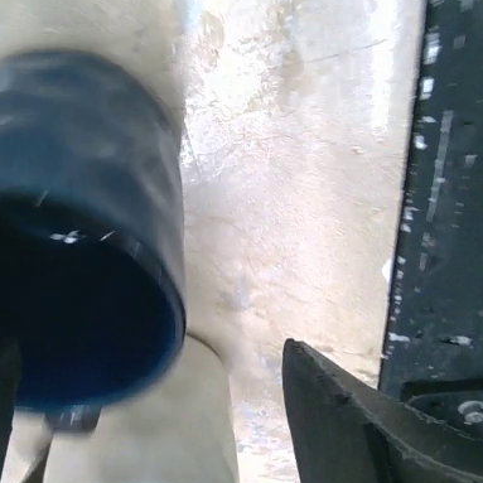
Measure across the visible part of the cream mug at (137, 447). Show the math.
Physical span ≈ 8.0 cm
Endpoints: (49, 447), (235, 447)
Span in the image = 235 − 49 = 186 px
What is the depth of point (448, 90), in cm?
18.1
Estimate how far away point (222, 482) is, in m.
0.218
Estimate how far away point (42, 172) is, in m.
0.118
